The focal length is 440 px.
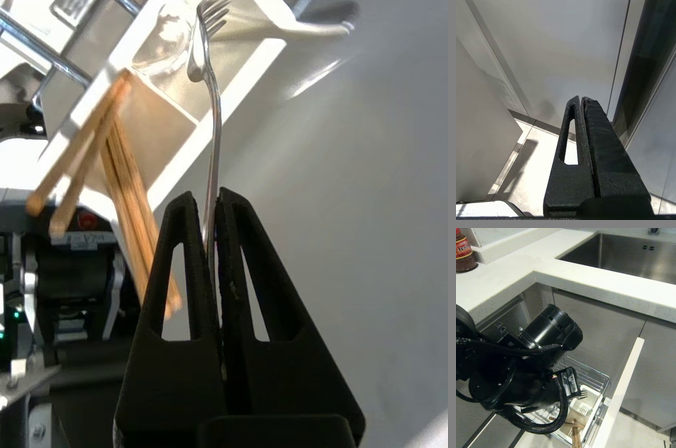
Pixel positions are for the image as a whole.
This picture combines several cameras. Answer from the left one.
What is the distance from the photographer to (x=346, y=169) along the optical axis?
267 millimetres

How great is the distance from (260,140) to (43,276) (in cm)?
48.7

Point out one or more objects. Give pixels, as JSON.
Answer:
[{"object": "fork", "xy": [210, 81]}]

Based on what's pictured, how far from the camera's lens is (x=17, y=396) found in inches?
13.51

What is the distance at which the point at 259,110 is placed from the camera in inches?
11.41

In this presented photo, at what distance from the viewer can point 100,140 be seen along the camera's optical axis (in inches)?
9.71

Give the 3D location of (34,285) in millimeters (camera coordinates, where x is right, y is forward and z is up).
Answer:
(-296, 653, -96)

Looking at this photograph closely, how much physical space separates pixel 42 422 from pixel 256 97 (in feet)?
0.991

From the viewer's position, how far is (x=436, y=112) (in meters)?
0.239

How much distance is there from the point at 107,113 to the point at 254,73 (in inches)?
3.63

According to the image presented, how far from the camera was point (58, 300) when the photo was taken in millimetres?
677

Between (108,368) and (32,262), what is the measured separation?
0.313 m

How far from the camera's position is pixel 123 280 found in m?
0.694

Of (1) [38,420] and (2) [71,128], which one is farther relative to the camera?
(1) [38,420]

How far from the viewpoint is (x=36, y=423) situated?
0.338m

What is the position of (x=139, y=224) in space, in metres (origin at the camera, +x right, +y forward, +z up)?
(-0.048, 0.241, 0.000)

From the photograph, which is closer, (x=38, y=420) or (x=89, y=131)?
(x=89, y=131)
